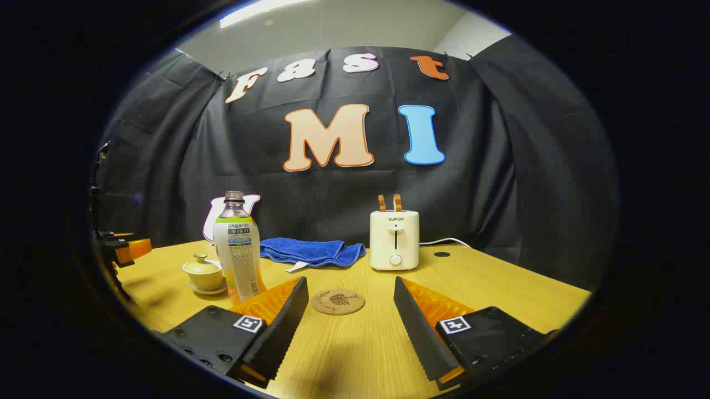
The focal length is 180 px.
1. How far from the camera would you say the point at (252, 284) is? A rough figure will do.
0.19 meters.
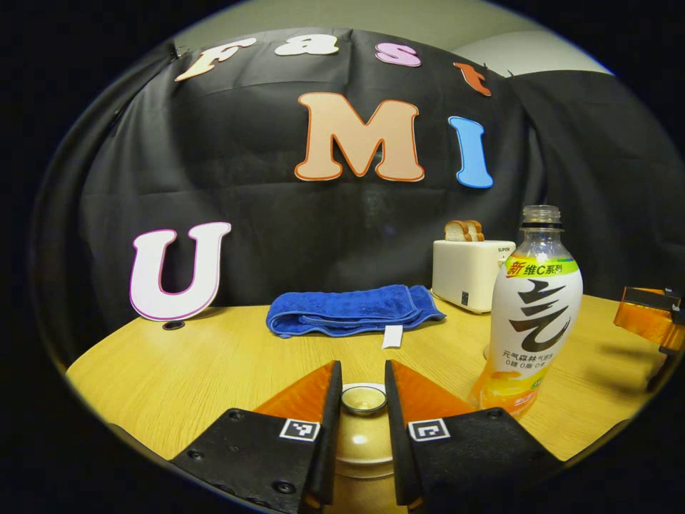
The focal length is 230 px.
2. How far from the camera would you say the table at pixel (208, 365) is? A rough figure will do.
0.27 meters.
